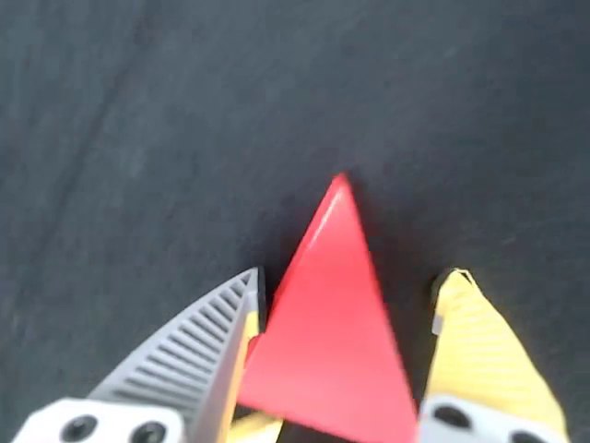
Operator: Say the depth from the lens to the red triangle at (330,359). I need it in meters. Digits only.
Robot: 0.127
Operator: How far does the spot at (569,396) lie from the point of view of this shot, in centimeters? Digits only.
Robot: 13.9
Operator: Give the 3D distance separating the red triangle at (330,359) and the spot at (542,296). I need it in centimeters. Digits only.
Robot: 6.6
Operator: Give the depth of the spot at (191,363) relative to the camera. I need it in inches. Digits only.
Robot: 3.5
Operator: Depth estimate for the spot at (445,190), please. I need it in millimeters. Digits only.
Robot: 116
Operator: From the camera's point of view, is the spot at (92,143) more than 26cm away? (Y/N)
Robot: N
